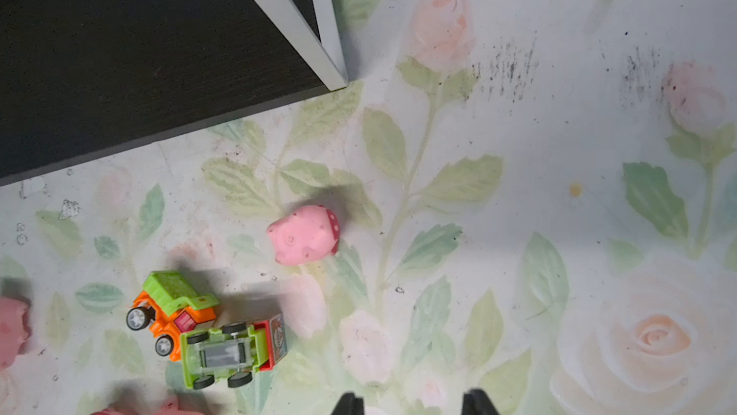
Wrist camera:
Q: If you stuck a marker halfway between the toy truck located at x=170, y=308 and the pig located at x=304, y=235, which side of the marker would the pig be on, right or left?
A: Right
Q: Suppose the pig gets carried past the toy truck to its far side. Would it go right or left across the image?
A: Left
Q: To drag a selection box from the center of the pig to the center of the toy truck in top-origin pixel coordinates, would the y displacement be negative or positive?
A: Positive
